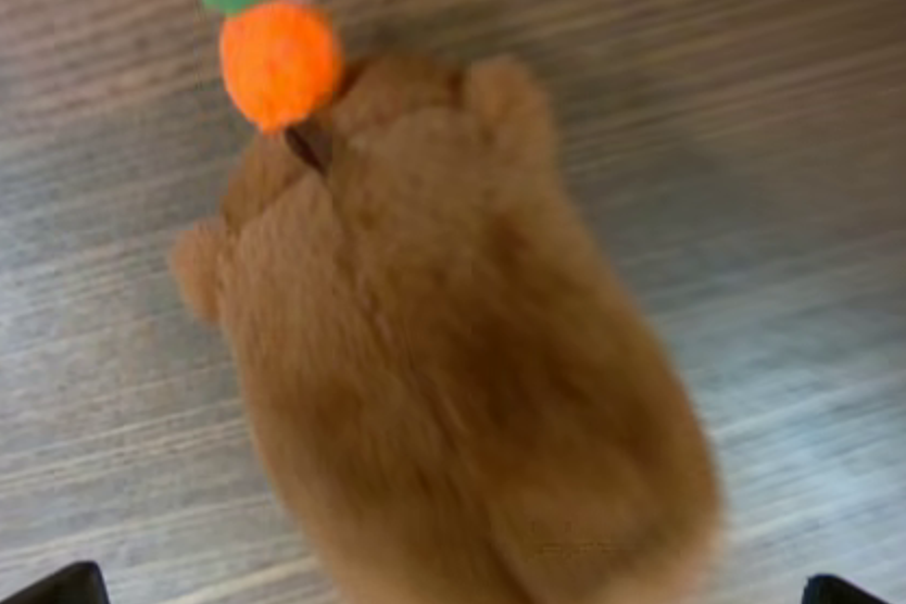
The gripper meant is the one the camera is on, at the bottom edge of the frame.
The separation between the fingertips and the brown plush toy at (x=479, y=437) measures two centimetres.
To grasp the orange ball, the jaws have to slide left.
